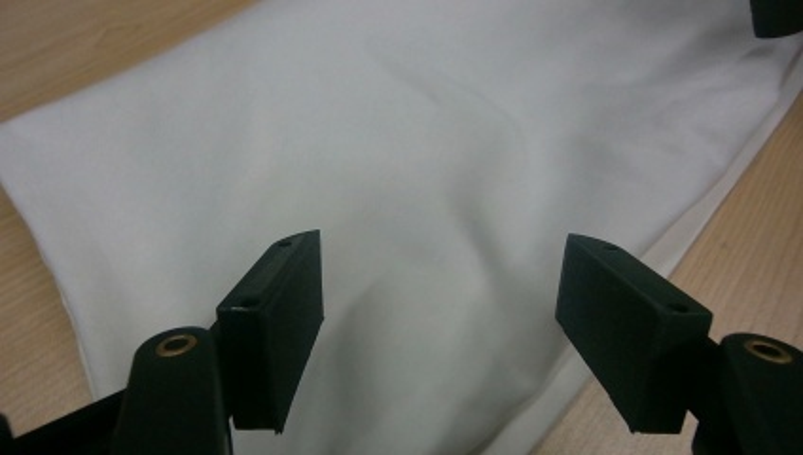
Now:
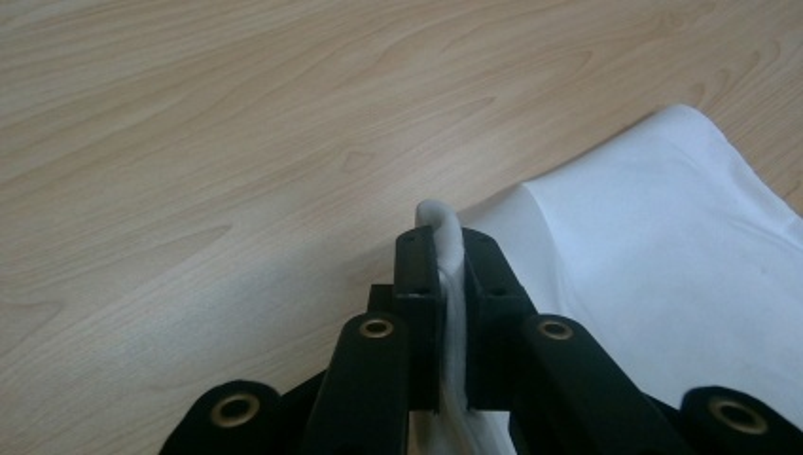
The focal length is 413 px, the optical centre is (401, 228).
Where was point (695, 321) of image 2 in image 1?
[569, 96]
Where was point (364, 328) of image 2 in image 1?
on the gripper
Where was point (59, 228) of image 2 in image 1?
out of view
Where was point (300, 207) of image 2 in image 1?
[37, 88]
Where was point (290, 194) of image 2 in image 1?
[26, 78]
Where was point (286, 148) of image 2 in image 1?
[28, 39]
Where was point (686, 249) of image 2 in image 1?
[546, 28]
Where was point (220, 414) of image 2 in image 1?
on the gripper
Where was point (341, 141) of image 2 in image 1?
[100, 21]
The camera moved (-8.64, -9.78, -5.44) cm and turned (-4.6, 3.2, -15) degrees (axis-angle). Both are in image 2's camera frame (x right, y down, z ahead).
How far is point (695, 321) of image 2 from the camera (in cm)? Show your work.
Match in image 1: (569, 96)
Lens distortion: small
Corrected for the turn = (569, 96) rotated by (4.6, -3.2, 15) degrees = (579, 108)
Parallax in y = 108 − 321 = -213 px
Pixels from centre = 108 − 228 = -120 px
Depth = (focal length × move down − pixels from centre × move ahead) ÷ parallax = (413 × (-9.78) − (-120) × (-5.44)) ÷ (-213) = (-4039.14 − 652.8) ÷ (-213) = -4691.94 ÷ (-213) = 22.0 cm
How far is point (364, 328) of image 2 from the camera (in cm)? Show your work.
Match in image 1: it moves with the camera, so can't triangulate
Depth by eye ≈ 7.1 cm
